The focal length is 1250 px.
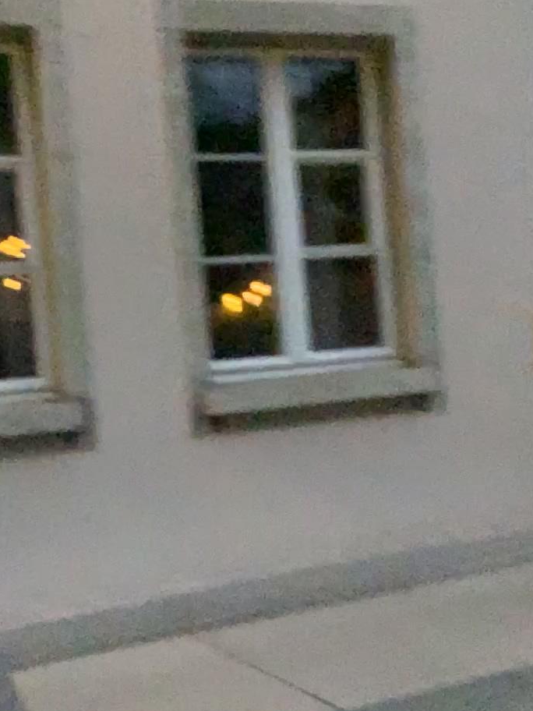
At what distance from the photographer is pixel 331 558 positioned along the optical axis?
15.6ft

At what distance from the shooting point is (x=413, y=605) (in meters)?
4.45

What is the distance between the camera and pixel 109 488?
442 centimetres

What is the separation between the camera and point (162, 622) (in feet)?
14.5

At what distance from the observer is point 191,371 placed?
4546mm

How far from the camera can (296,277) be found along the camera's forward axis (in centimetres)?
490

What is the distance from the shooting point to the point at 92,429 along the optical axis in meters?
4.40

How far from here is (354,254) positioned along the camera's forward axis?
4.95m

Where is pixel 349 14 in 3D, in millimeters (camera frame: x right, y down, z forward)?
(323, -1331, 4841)

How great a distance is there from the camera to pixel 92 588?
4366 millimetres

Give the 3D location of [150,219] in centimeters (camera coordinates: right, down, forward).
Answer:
(-42, -49, 449)

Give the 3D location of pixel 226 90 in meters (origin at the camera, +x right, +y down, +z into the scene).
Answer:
(-0.16, -1.03, 4.83)
